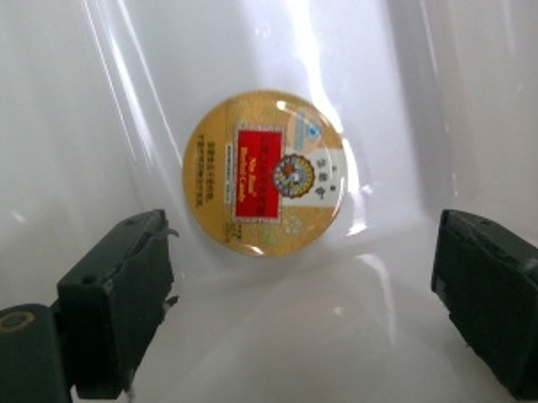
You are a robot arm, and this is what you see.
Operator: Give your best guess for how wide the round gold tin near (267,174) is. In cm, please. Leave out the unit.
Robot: 6.6
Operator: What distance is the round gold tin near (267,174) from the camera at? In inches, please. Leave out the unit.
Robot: 6.2
